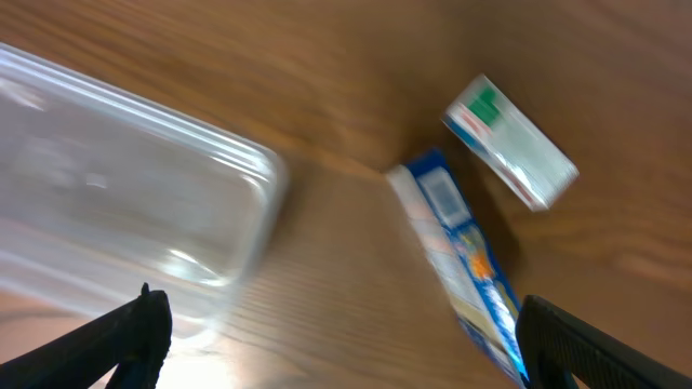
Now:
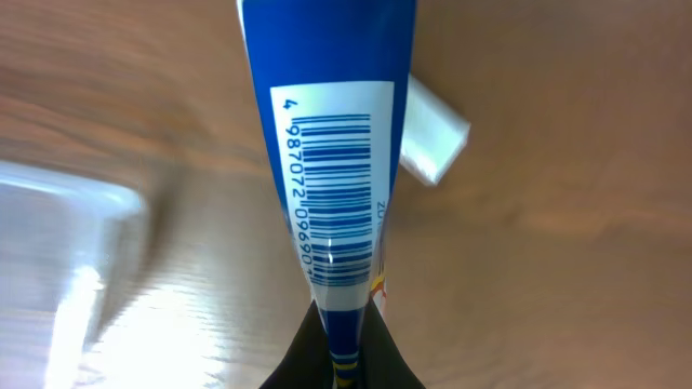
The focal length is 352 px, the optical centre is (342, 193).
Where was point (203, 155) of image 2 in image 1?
[333, 156]
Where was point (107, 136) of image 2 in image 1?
[255, 129]
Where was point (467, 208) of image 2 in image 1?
[567, 241]
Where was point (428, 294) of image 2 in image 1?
hidden
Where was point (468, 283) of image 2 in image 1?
hidden
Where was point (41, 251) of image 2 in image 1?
[180, 220]
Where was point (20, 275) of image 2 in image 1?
[159, 239]
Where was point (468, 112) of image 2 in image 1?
[573, 151]
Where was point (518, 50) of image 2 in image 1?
[622, 101]
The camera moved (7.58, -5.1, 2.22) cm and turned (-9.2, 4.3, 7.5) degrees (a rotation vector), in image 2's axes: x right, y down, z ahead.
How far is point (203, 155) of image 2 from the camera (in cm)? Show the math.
Same point in image 1: (333, 156)
Lens distortion: small
Without the rotation = (333, 156) rotated by (9.2, -4.3, -7.5) degrees = (297, 100)
Shift in x = 297 - 203 = 94 px
Pixels from centre = 297 - 342 = -45 px
Depth = (focal length * move right - pixels from centre * move ahead) / shift = (352 * 7.58 - (-45) * 2.22) / 94 = (2668.16 - (-99.9)) / 94 = 2768.06 / 94 = 29.4 cm
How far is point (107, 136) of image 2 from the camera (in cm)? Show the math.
Same point in image 1: (255, 129)
Lens distortion: small
Without the rotation = (255, 129) rotated by (9.2, -4.3, -7.5) degrees = (210, 81)
Shift in x = 210 - 107 = 103 px
Pixels from centre = 210 - 342 = -132 px
Depth = (focal length * move right - pixels from centre * move ahead) / shift = (352 * 7.58 - (-132) * 2.22) / 103 = (2668.16 - (-293.04)) / 103 = 2961.2 / 103 = 28.7 cm
